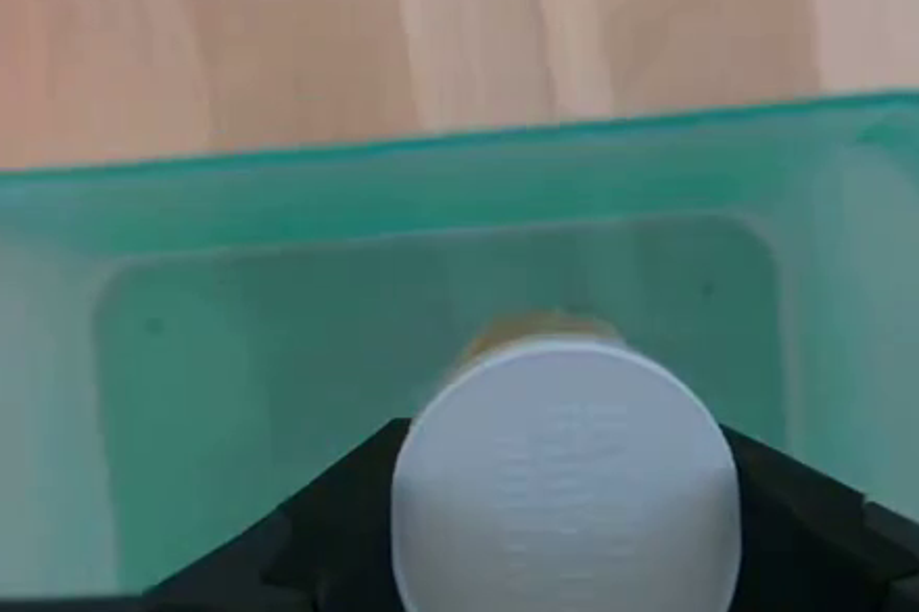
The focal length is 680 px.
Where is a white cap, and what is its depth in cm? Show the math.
Location: (564, 496)
Opposite edges: (393, 525), (738, 525)
Apparent span = 738 - 393 = 345 px
Real span: about 4.3 cm
Distance = focal length * real span / apparent span = 680 * 4.3 / 345 = 8.5 cm
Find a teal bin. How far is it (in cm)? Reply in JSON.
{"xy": [128, 335], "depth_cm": 16.1}
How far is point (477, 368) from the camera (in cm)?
8.2
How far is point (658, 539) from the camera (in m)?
0.082
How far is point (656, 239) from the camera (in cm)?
15.7
